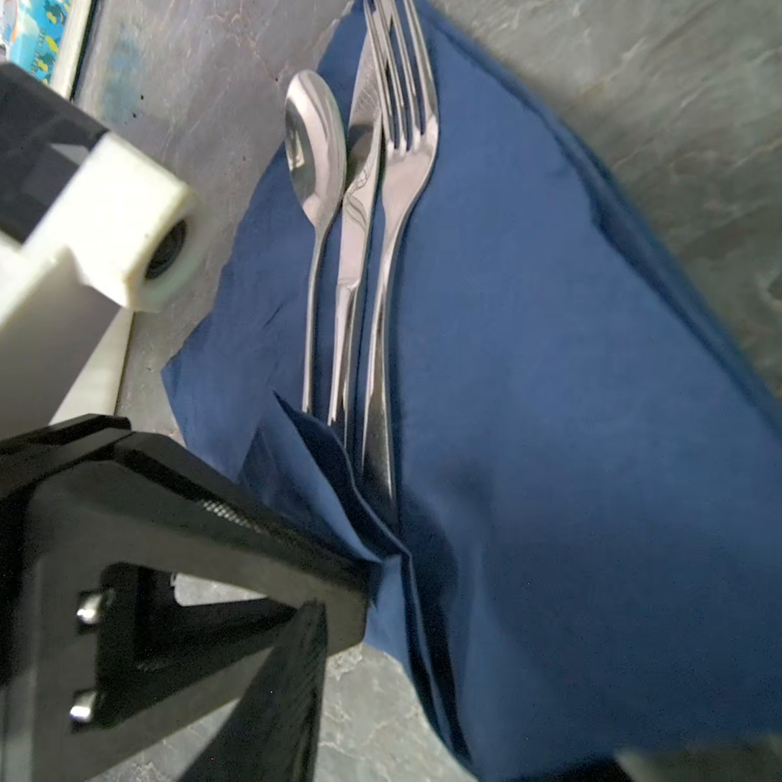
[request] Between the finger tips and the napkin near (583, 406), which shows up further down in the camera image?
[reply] The finger tips.
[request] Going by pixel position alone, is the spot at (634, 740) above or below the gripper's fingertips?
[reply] Below.
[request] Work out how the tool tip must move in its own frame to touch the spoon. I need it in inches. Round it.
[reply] Left 1in / up 3in / forward 4in.
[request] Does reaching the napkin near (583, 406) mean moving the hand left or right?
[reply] Right.
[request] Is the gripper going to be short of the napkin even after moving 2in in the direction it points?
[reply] No.
